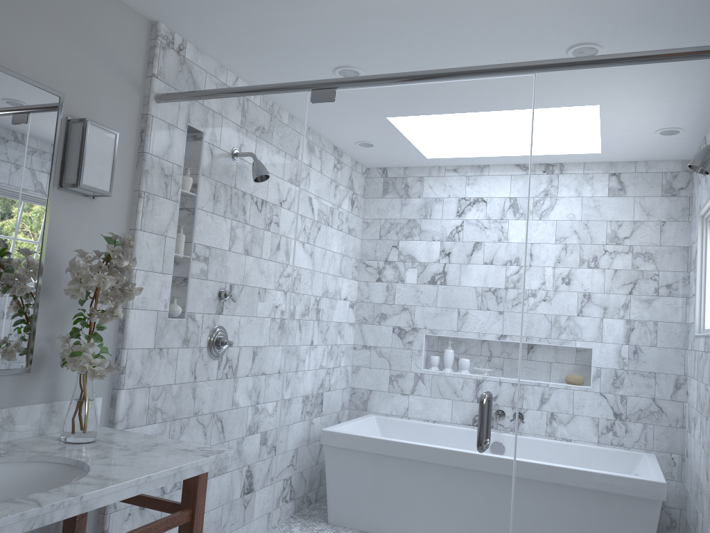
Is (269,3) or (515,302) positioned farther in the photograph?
(515,302)

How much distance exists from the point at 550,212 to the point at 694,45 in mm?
4261

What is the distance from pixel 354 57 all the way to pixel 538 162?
15.1 ft

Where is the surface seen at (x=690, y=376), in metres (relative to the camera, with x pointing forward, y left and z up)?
(5.54, -3.02, -0.99)

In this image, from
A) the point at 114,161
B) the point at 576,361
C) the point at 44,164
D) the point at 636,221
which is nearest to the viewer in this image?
the point at 44,164

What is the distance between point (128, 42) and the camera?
249cm

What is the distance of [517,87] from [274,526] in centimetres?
469

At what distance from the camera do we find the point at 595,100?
6157 millimetres

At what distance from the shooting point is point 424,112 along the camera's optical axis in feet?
21.5

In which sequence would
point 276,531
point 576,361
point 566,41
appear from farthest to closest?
point 576,361 > point 276,531 > point 566,41

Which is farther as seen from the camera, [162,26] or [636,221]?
[636,221]

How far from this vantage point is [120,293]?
208 centimetres

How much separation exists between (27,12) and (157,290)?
3.63 meters

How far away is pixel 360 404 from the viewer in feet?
19.9

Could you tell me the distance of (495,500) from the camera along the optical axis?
4665 mm

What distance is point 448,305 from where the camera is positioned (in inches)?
249

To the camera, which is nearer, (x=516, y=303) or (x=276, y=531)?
(x=276, y=531)

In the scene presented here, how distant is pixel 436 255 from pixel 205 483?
16.0 feet

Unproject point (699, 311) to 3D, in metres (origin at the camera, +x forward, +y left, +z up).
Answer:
(5.63, -3.15, -0.41)

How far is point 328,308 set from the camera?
625 cm

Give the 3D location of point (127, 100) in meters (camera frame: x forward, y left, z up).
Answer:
(2.49, 0.92, 0.67)

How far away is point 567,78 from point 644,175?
1451mm

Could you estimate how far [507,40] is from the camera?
2526 millimetres
